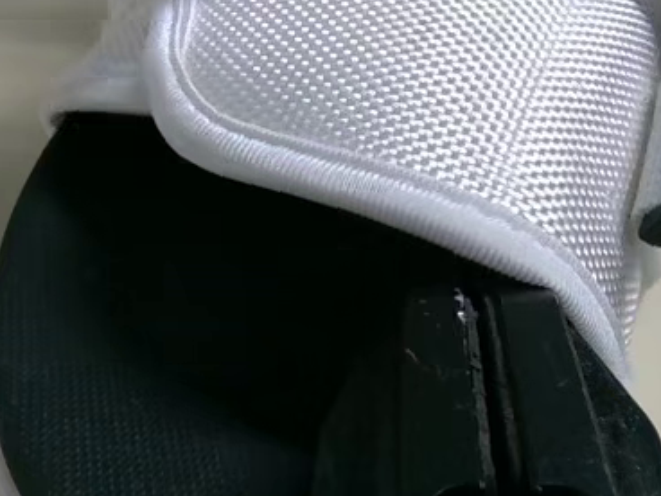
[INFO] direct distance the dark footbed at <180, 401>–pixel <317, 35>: 51 mm
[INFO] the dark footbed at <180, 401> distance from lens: 96 mm
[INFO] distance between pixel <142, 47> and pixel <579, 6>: 62 mm
